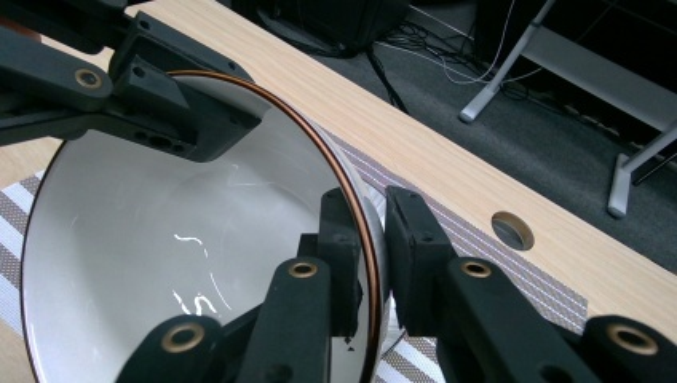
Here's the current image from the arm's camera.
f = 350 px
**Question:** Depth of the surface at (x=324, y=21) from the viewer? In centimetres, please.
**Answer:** 165.0 cm

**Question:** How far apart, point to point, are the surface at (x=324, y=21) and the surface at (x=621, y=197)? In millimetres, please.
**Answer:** 1578 mm

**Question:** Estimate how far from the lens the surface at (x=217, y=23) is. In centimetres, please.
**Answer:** 48.1 cm

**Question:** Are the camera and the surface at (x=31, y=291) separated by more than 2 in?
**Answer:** yes

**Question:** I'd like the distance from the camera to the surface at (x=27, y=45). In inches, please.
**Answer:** 2.8 in

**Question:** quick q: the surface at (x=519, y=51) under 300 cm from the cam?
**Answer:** yes

